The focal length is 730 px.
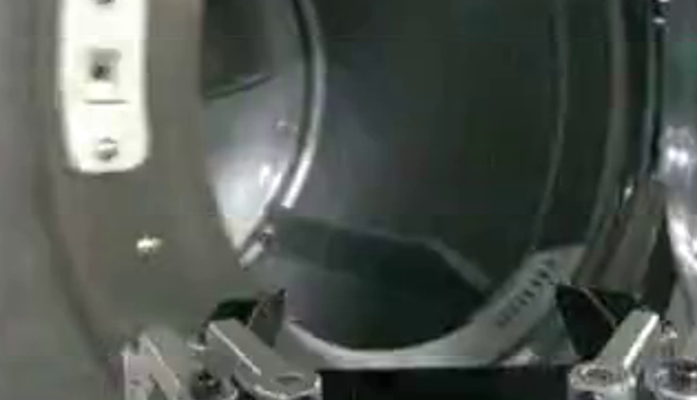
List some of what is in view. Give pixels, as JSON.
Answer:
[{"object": "drum", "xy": [417, 51]}]

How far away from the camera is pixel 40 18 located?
0.964 ft

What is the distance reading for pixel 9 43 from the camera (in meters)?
0.29

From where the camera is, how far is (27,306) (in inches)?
11.97

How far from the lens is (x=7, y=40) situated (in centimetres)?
28.6

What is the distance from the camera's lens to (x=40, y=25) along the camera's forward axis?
29.5 centimetres
